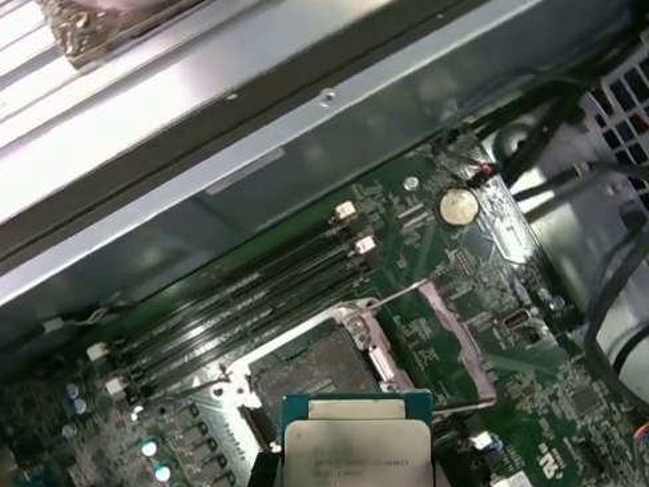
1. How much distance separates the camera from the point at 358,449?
151 mm
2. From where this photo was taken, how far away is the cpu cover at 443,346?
280 mm
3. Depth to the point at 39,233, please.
139 mm
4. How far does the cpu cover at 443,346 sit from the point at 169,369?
148 mm
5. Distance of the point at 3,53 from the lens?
329 mm
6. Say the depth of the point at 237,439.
277 mm
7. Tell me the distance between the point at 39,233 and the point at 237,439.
178 mm
